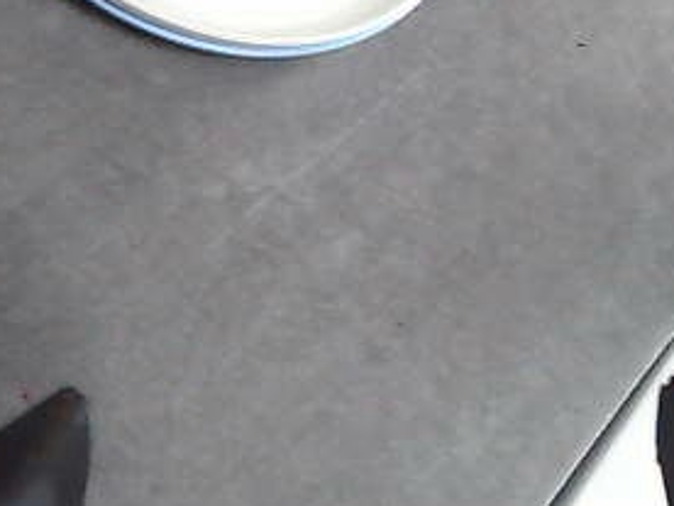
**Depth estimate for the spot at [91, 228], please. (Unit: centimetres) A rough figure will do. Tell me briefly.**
The camera is separated from the spot at [91, 228] by 36 cm.

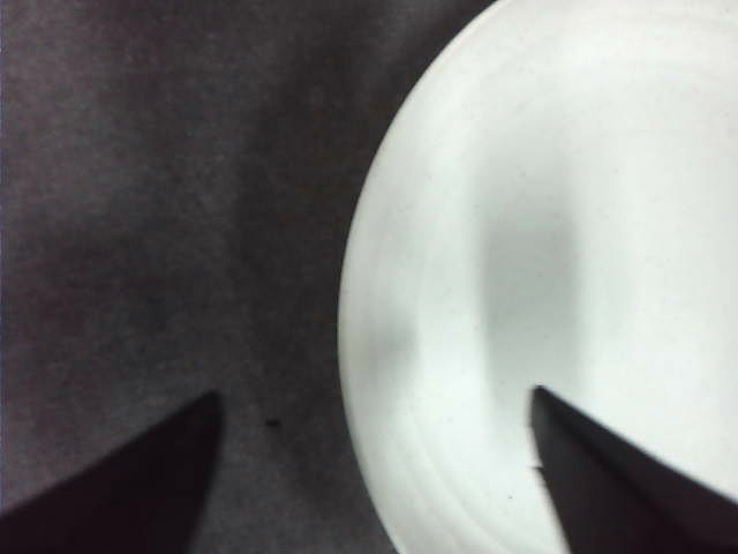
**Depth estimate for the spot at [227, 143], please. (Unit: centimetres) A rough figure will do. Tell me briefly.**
The camera is separated from the spot at [227, 143] by 14 cm.

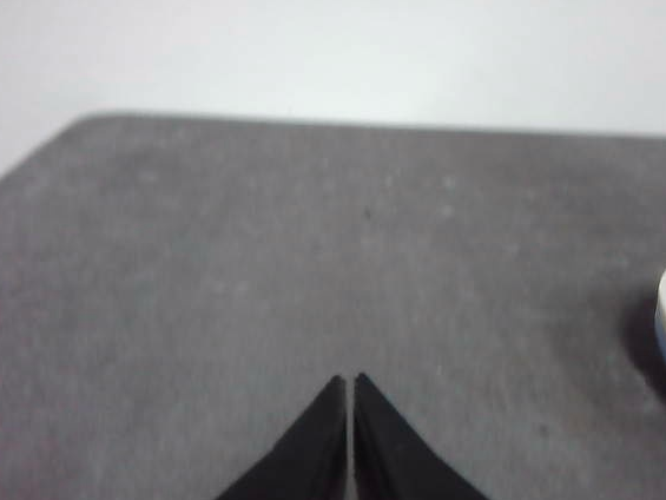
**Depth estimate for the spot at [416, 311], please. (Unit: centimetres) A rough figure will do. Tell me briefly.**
The camera is separated from the spot at [416, 311] by 36 cm.

